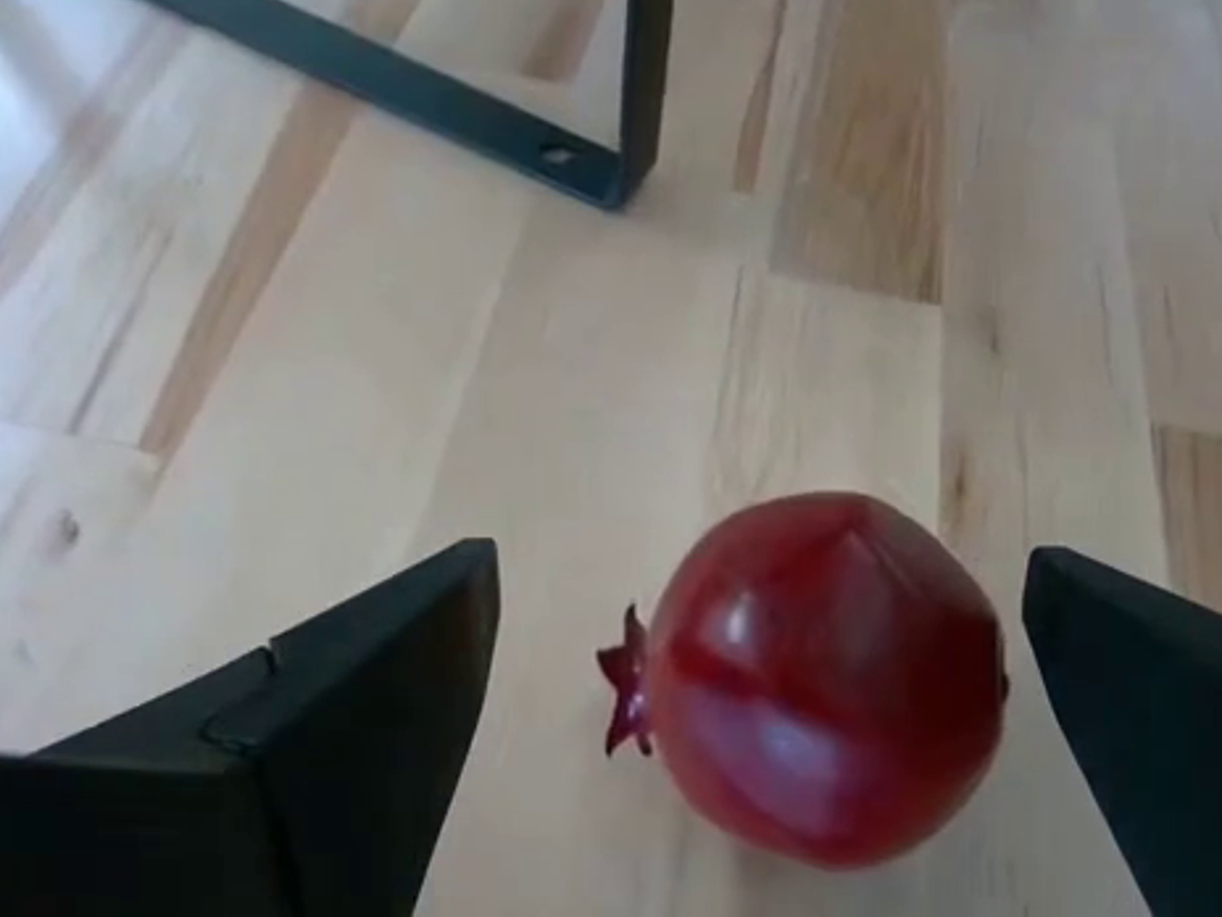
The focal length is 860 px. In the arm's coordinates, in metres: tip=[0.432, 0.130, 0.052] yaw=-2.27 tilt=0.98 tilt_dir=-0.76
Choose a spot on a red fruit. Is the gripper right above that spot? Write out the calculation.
Red fruit: at (812, 683)
Where the gripper would land: (771, 598)
Error right in the image: about 0.003 m
Error up in the image: about -0.013 m
Image right, in the arm's axes = (cos(yaw), sin(yaw)) = (cos(-2.27), sin(-2.27)) = (-0.644, -0.765)
Image up, in the arm's axes = (-sin(yaw), cos(yaw)) = (0.765, -0.644)
Move = error right * image right + error up * image up = 0.003 * (-0.644, -0.765) + (-0.013) * (0.765, -0.644) = (-0.012, 0.006) m
Goal = tip + move = (0.432, 0.130) + (-0.012, 0.006) = (0.420, 0.136) m
Distance to move = sqrt((-0.012)^2 + 0.006^2) = 0.013 m
Lined up (within 0.02 m)? 0.013 < 0.02, so yes
